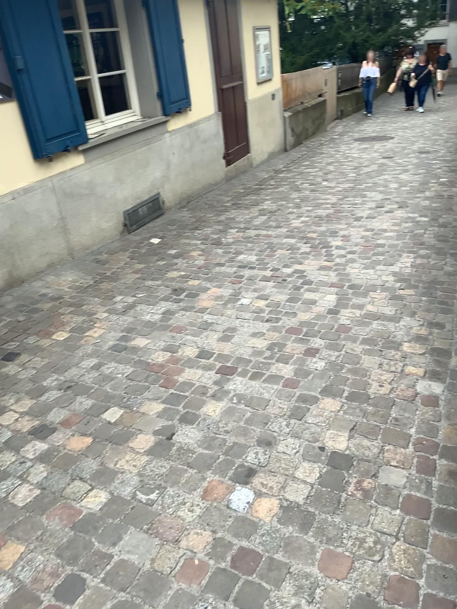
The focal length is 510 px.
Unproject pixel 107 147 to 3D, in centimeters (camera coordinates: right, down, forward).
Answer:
(-107, -134, 452)

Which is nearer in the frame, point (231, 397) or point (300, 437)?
point (300, 437)

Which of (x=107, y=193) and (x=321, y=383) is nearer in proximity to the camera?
(x=321, y=383)

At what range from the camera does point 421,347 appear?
260cm

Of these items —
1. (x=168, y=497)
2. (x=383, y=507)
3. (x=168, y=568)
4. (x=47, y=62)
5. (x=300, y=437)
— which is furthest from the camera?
(x=47, y=62)

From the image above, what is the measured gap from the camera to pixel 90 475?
193 centimetres

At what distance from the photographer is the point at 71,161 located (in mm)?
4180

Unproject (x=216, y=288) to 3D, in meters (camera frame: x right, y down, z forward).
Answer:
(-0.08, -0.07, 3.51)

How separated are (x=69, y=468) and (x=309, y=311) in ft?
5.41

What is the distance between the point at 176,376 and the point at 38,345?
945 millimetres

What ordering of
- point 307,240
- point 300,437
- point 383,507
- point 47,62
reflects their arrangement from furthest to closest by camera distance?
point 307,240 > point 47,62 > point 300,437 > point 383,507

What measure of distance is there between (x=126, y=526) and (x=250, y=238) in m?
3.14

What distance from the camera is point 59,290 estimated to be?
3652 mm

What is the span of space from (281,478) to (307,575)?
39 centimetres

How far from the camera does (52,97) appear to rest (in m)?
3.70

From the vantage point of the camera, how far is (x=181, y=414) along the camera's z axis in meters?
2.24

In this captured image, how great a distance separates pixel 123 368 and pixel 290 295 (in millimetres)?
1224

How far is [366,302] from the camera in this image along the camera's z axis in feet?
10.2

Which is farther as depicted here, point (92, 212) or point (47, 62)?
point (92, 212)

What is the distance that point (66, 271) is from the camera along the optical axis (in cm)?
399

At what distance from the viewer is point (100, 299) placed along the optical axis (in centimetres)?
346

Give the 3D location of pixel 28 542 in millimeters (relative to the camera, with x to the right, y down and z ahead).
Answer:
(-651, 801, 1659)

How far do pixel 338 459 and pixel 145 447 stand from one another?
0.76 meters
